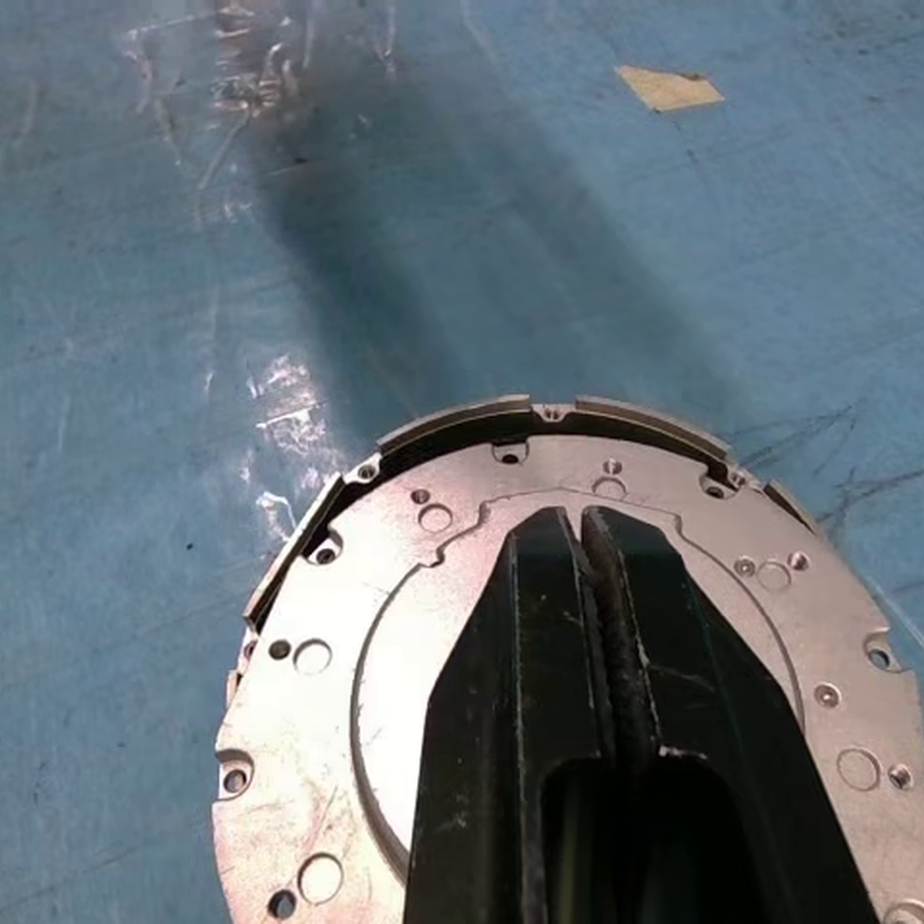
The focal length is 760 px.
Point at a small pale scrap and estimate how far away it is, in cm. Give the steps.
Location: (670, 85)
Edge pixels: (628, 86), (723, 99)
Size in the image = √((723 − 628)² + (99 − 86)²) = 96 px
True size ≈ 3.0 cm
Distance = focal length × true size ÷ size in the image = 760 × 3.0 ÷ 96 = 23.8 cm
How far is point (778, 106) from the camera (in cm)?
23.4
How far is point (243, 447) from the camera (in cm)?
17.0
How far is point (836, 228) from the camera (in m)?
0.205
